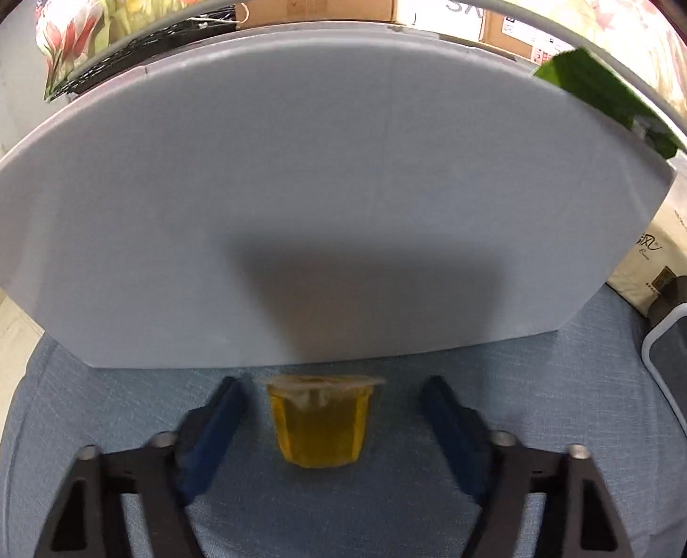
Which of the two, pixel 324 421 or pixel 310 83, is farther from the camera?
pixel 324 421

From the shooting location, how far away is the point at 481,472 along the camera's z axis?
0.06 metres

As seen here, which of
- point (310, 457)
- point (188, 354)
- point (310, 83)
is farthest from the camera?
point (188, 354)

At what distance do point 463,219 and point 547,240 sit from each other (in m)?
0.04

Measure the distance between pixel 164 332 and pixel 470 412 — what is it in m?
0.11

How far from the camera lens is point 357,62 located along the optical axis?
0.04 m

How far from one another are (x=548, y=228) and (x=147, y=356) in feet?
0.52

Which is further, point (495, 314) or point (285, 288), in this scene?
point (495, 314)

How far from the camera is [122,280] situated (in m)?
0.07

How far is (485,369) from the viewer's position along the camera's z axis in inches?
4.86

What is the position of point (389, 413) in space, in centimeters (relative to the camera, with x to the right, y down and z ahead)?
(1.9, 5.6, 11.1)

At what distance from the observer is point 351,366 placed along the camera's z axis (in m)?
0.12

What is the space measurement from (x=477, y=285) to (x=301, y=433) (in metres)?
0.07

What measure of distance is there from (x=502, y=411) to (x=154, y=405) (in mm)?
164

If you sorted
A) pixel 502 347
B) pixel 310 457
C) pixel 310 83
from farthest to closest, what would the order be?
pixel 502 347 > pixel 310 457 > pixel 310 83

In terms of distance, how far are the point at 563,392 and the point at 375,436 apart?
0.346 ft

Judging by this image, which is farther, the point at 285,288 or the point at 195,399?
the point at 195,399

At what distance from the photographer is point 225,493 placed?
0.09 meters

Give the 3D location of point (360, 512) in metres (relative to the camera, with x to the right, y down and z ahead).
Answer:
(0.007, 0.088, 0.084)

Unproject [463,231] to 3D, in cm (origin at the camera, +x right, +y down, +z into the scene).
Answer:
(3.0, -1.2, 6.9)

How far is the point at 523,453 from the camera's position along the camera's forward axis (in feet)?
0.20

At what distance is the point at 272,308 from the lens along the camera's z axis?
8.6 cm

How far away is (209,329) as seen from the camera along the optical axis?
9.1cm
